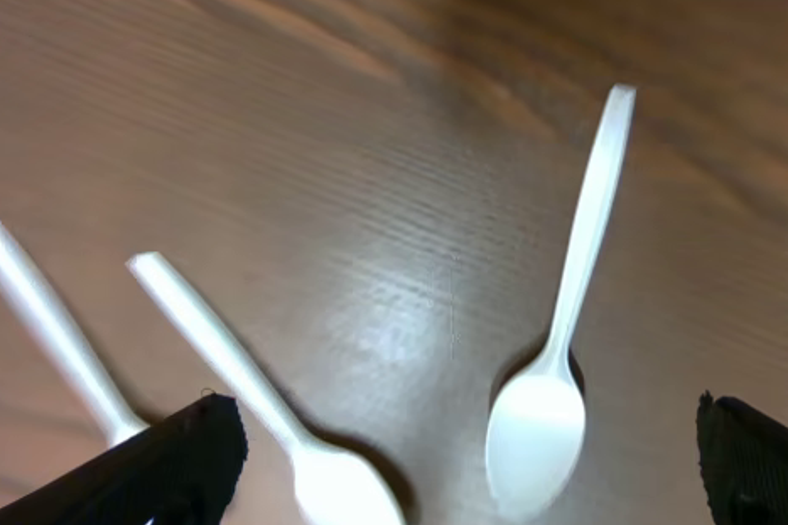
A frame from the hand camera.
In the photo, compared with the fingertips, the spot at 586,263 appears higher.
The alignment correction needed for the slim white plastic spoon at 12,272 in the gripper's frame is 18.7 cm to the left and 4.2 cm down.
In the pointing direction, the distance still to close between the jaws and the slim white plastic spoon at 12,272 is 12.3 cm.
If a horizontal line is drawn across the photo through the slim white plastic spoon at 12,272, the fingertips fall below it.
